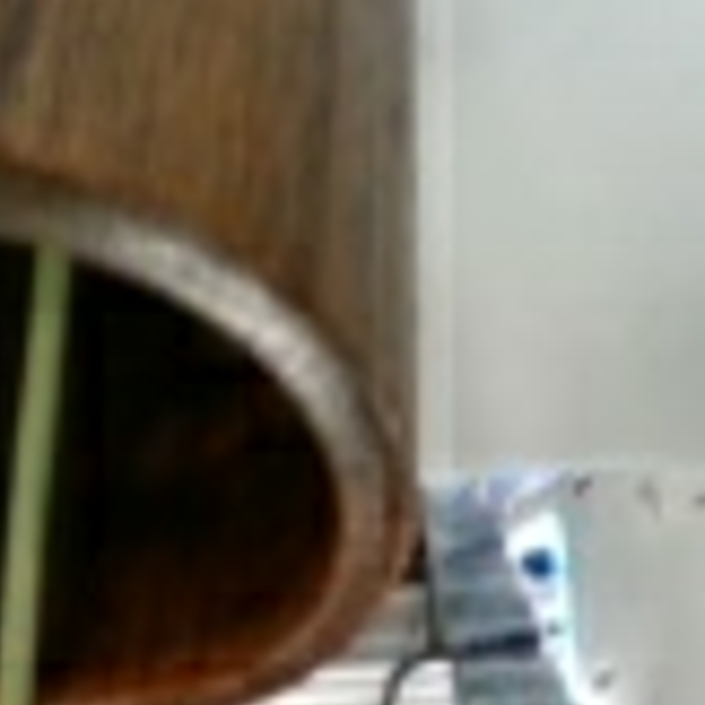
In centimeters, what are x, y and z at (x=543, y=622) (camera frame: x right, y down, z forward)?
(8.0, 11.3, 53.9)

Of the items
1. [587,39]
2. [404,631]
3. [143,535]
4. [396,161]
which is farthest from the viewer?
[404,631]

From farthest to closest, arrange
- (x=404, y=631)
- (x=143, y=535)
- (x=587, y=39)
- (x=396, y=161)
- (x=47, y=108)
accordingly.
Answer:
(x=404, y=631) → (x=587, y=39) → (x=143, y=535) → (x=396, y=161) → (x=47, y=108)

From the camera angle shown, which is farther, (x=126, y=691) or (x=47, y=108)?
(x=126, y=691)

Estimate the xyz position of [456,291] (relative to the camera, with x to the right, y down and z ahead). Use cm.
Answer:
(2.5, -1.4, 31.3)

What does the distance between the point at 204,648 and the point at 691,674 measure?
1.007 feet

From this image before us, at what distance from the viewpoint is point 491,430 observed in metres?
0.35

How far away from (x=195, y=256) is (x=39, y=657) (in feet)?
0.26

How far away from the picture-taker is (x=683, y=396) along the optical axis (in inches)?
13.18

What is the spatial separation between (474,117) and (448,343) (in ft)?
0.21

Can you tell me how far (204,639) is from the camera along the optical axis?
0.517 feet

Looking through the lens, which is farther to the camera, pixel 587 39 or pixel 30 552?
pixel 587 39

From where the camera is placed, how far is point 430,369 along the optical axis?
1.088 feet

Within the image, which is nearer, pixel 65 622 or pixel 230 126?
pixel 230 126

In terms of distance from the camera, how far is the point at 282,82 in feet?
0.41

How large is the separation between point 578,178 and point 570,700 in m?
0.40

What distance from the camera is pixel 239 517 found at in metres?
0.17

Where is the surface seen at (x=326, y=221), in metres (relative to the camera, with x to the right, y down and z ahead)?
(-0.002, -0.012, 0.120)

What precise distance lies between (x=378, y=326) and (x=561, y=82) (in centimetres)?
16.3

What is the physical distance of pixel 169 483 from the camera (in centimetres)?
18.2

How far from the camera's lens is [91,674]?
0.16 m

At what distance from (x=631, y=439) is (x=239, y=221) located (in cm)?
25.4

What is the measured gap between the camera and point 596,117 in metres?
0.28
